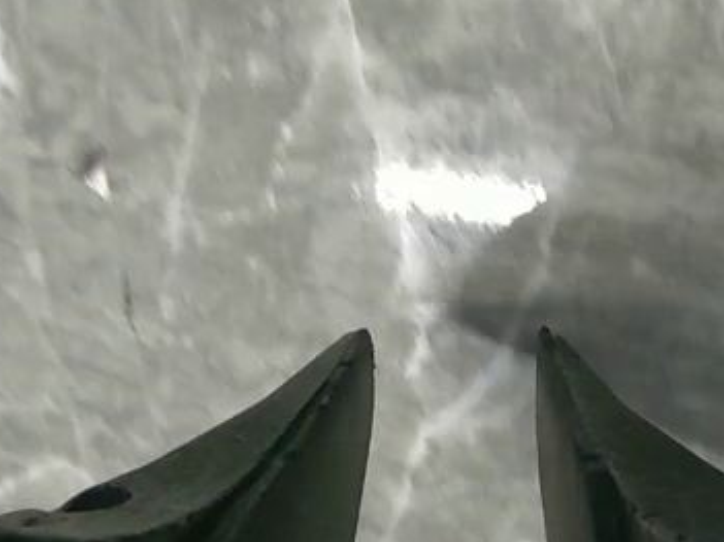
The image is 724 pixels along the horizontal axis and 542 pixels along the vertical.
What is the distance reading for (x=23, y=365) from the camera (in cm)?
27.1

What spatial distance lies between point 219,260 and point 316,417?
96 millimetres

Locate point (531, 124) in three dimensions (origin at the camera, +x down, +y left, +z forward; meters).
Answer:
(-0.025, -0.029, 0.134)

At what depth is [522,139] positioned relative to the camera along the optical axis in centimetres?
13.5

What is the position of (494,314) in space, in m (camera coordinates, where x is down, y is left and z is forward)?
(0.008, -0.025, 0.153)

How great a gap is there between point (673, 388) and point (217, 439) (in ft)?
0.26

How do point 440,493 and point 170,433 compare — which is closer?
point 440,493

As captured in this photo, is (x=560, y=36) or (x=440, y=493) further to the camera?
(x=440, y=493)

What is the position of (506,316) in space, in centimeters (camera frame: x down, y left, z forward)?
(0.9, -2.7, 15.1)

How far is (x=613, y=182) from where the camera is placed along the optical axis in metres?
0.13

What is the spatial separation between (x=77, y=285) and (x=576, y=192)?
0.503 feet

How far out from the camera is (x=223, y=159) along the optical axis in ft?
0.60

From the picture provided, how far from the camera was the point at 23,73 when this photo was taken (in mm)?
214

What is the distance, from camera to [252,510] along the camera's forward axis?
0.08 meters

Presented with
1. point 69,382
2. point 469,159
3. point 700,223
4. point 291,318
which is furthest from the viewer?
point 69,382

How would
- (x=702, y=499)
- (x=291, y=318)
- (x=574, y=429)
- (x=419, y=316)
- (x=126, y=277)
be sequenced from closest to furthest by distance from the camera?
(x=702, y=499)
(x=574, y=429)
(x=419, y=316)
(x=291, y=318)
(x=126, y=277)

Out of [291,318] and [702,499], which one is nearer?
[702,499]

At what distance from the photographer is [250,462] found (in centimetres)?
8.8

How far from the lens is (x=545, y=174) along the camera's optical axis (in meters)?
0.14

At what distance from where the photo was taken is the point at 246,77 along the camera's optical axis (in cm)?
16.9

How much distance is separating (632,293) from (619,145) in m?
0.03

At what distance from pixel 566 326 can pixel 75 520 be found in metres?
0.10

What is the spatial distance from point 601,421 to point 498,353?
0.06 m
